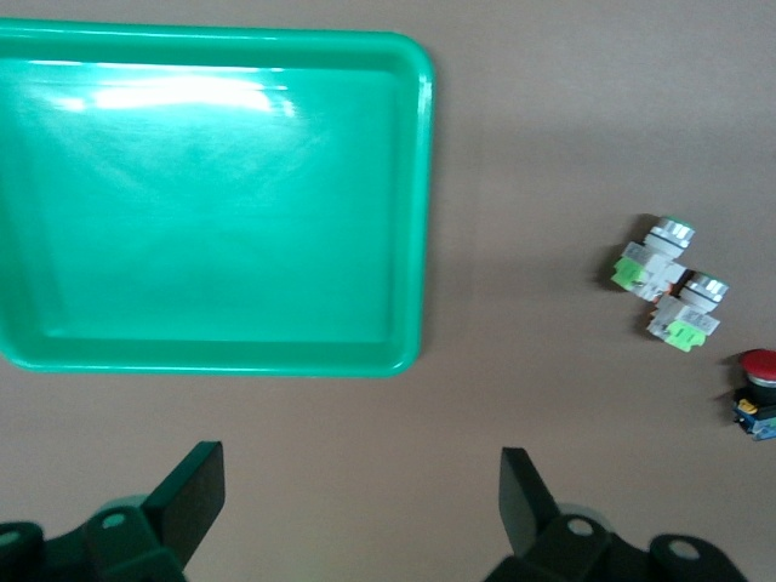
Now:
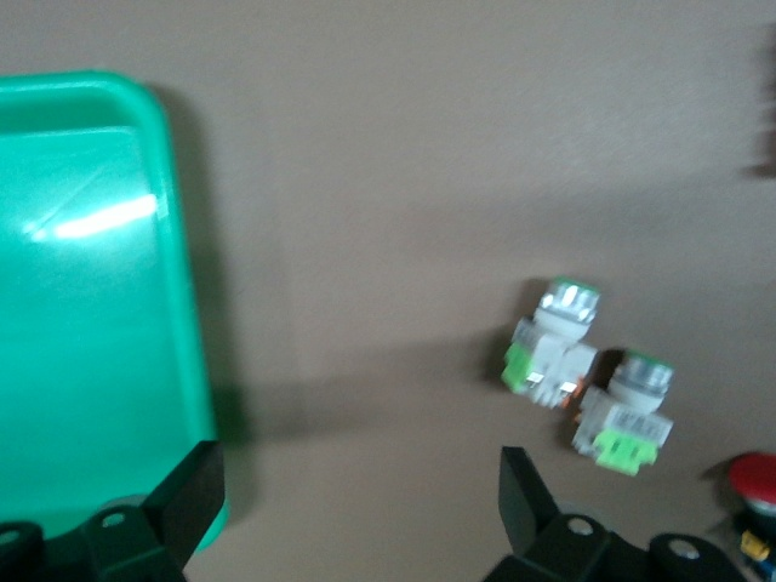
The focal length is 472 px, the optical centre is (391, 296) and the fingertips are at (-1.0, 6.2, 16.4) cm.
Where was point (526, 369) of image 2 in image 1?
[637, 275]
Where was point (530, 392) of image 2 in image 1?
[637, 290]
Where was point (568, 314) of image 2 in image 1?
[674, 241]
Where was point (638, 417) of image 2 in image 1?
[699, 314]
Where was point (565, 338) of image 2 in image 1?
[669, 257]
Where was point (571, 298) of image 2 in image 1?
[677, 230]
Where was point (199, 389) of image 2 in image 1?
[418, 263]
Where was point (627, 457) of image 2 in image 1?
[685, 340]
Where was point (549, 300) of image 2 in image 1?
[659, 230]
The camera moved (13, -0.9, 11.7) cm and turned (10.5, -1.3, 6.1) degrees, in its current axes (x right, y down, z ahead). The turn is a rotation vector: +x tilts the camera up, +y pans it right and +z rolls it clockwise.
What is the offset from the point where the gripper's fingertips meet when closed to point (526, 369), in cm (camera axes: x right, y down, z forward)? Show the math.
Same point in image 1: (637, 275)
Lens distortion: small
Without the rotation = (637, 275) rotated by (-10.5, 1.3, -6.1) degrees = (653, 335)
Shift in x = 653 − 526 = 127 px
Pixels from centre = 653 − 391 = 262 px
Depth = (focal length × move right − pixels from centre × move ahead) / shift = (472 × 13 − 262 × 11.7) / 127 = (6136 − 3065.4) / 127 = 3070.6 / 127 = 24.2 cm
Right of the camera = (x − centre x) × depth / focal length = (526 − 391) × 24.2 / 472 = 6.9 cm
Down from the camera = (y − centre y) × depth / focal length = (369 − 296) × 24.2 / 472 = 3.7 cm
Offset = (right, down, depth) − fingertips = (6.9, 3.7, 24.2) − (-1.0, 6.2, 16.4) = (7.9, -2.5, 7.8) cm
Between the fingers? no
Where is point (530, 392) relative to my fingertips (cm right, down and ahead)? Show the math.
Same point in image 1: (637, 290)
Lens distortion: small
Without the rotation = (637, 290) rotated by (-10.5, 1.3, -6.1) degrees = (656, 350)
Shift in x = 656 − 530 = 126 px
Pixels from centre = 656 − 391 = 265 px
Depth = (focal length × move right − pixels from centre × move ahead) / shift = (472 × 13 − 265 × 11.7) / 126 = (6136 − 3100.5) / 126 = 3035.5 / 126 = 24.1 cm
Right of the camera = (x − centre x) × depth / focal length = (530 − 391) × 24.1 / 472 = 7.1 cm
Down from the camera = (y − centre y) × depth / focal length = (392 − 296) × 24.1 / 472 = 4.9 cm
Offset = (right, down, depth) − fingertips = (7.1, 4.9, 24.1) − (-1.0, 6.2, 16.4) = (8.1, -1.3, 7.7) cm
Between the fingers? no
